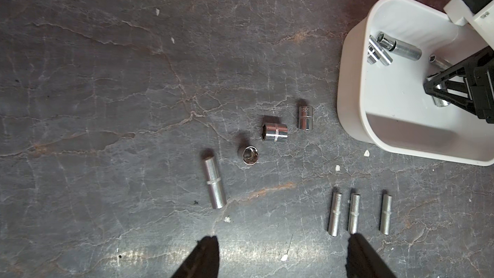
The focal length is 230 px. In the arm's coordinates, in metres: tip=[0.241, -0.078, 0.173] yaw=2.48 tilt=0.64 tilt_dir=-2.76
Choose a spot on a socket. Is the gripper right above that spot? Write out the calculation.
Socket: pixel (441, 101)
Spot straight below the gripper: (227, 176)
Gap right in the image ≈ 0.316 m
Gap up in the image ≈ 0.086 m
Image right, in the arm's axes = (cos(yaw), sin(yaw)) = (cos(2.48), sin(2.48)) = (-0.789, 0.614)
Image up, in the arm's axes = (-sin(yaw), cos(yaw)) = (-0.614, -0.789)
Move = gap right * image right + gap up * image up = 0.316 * (-0.789, 0.614) + 0.086 * (-0.614, -0.789) = (-0.302, 0.126) m
Target = tip + move = (0.241, -0.078) + (-0.302, 0.126) = (-0.061, 0.048) m
Distance to move = sqrt((-0.302)^2 + 0.126^2) = 0.327 m
Lined up (within 0.02 m)? 0.327 >= 0.02, so no
